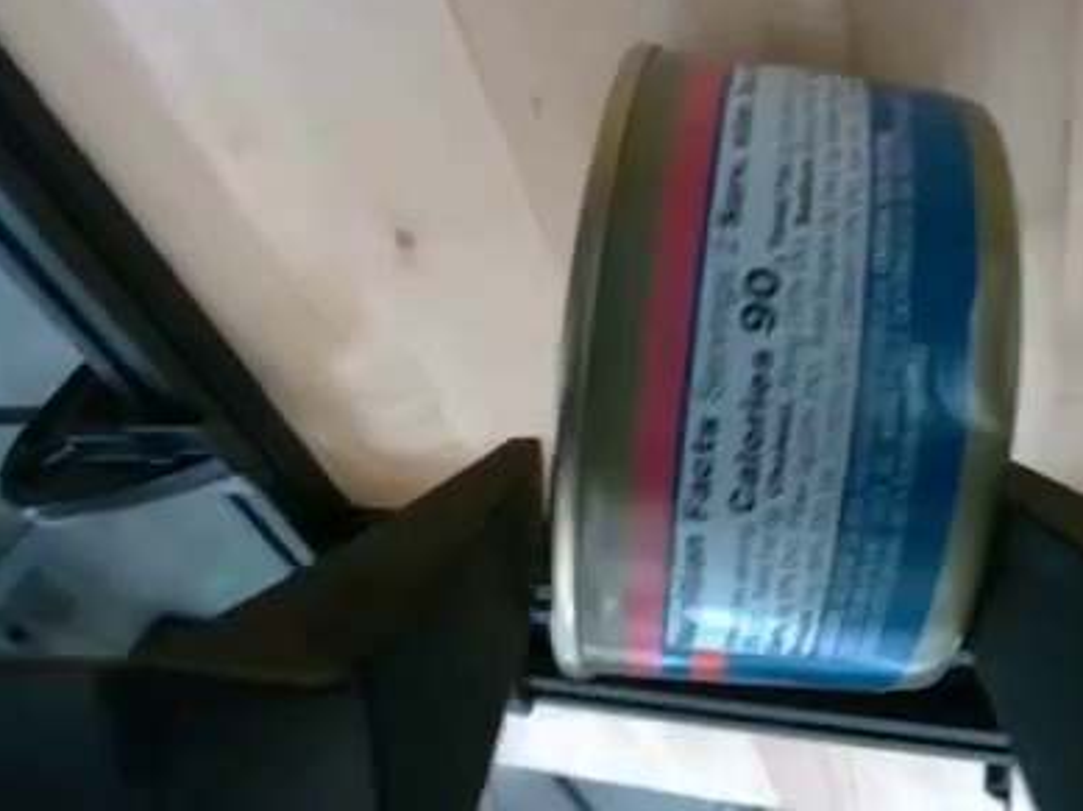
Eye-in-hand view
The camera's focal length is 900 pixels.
how long the blue-and-red labelled round tin in real life
Answer in cm.
Answer:
6.6 cm
From this vantage point, how far off is the blue-and-red labelled round tin in cm?
Answer:
8.3 cm
How far should the jaws open to grab the blue-and-red labelled round tin in cm?
Answer:
4.2 cm
